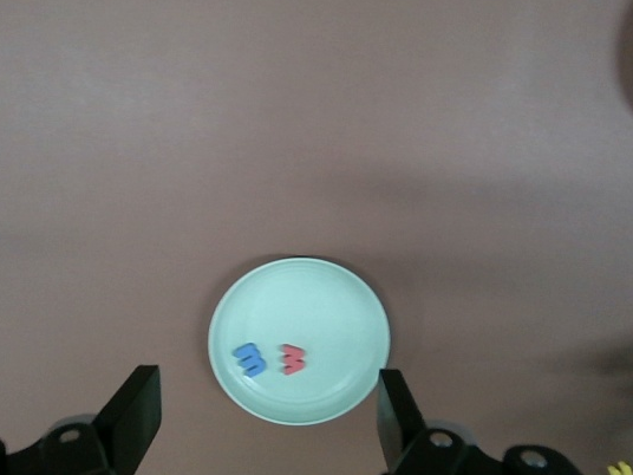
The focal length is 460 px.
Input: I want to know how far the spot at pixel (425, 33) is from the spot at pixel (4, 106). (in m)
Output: Straight line: 0.445 metres.
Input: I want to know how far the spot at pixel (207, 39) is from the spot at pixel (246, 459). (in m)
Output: Straight line: 0.487 metres.
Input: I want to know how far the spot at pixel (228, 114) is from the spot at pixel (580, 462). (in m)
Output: Straight line: 0.620 metres.
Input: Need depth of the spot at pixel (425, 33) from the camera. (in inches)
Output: Somewhere near 18.9 inches.
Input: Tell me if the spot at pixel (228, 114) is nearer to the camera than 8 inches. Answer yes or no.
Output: No
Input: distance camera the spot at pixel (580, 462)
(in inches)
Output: The camera is 24.0 inches from the spot at pixel (580, 462).
